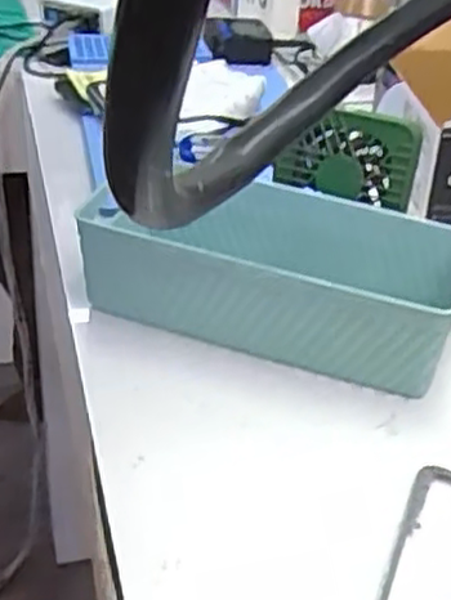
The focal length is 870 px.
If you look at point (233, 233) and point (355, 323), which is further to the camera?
point (233, 233)

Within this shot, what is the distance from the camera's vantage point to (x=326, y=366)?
53.0cm

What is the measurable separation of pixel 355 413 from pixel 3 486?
1.059m

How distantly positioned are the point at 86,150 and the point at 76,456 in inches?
20.40

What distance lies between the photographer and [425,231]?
1.799 feet

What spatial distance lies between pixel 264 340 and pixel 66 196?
1.447 feet

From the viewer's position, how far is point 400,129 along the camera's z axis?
57.9 centimetres

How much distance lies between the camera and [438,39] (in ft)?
2.557

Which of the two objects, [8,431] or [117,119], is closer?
[117,119]

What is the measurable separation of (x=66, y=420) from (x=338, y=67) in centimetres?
88.3

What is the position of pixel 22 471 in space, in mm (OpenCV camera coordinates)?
(-329, 280, 1446)

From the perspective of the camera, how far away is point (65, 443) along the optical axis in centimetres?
119.6

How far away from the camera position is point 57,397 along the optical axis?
114.9 centimetres

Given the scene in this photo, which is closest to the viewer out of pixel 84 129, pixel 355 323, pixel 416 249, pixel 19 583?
pixel 355 323

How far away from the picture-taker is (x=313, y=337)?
0.521 metres

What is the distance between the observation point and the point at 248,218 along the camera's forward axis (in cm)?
58.1

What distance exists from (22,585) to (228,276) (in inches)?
37.18

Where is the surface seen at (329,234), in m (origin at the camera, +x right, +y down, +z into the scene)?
(0.068, -0.043, 0.566)

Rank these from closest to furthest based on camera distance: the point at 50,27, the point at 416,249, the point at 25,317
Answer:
the point at 416,249
the point at 50,27
the point at 25,317

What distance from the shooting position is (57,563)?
131.4cm

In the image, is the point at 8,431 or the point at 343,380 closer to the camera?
the point at 343,380

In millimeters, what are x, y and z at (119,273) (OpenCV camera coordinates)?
(-66, -17, 543)

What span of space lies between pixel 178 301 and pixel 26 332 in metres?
0.589
